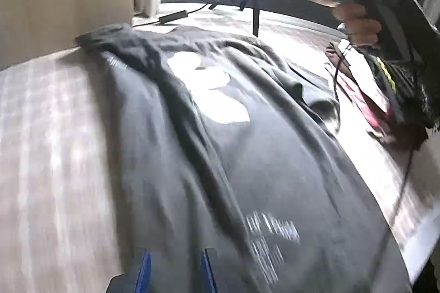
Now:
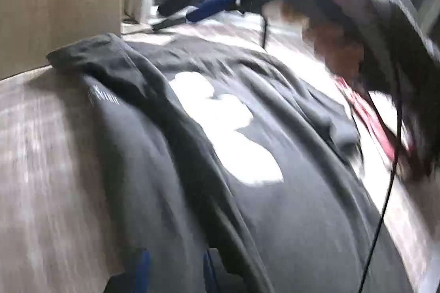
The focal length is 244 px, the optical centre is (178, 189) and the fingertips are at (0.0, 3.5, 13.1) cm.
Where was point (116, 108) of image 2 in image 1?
[124, 73]
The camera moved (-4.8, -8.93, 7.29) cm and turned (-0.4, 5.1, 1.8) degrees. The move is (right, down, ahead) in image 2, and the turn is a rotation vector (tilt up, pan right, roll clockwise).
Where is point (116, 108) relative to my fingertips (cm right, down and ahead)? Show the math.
In image 1: (124, 73)
Lens distortion: too large to triangulate
Estimated depth ~ 24.4 cm
Right of the camera ~ -6.6 cm
Down from the camera ~ -8.6 cm
Offset = (right, down, depth) - fingertips = (-6.6, -8.6, 24.4) - (0.0, 3.5, 13.1) = (-6.6, -12.1, 11.3) cm
Would the fingertips close on that exact spot? no
